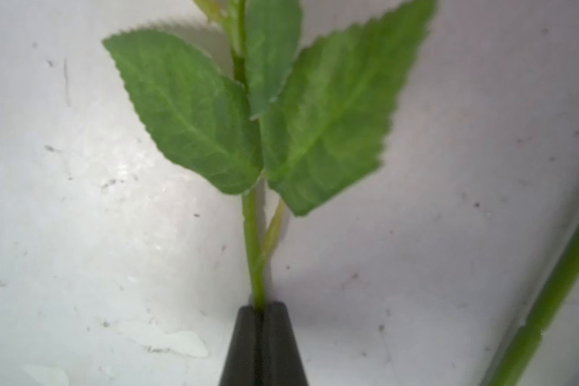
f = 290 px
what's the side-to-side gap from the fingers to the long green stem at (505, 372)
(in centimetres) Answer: right 8.6
